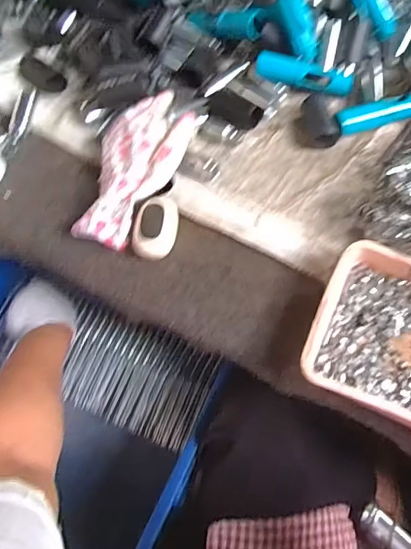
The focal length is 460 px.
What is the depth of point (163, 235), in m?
0.475
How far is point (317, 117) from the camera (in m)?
0.550
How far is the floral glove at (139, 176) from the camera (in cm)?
50.6
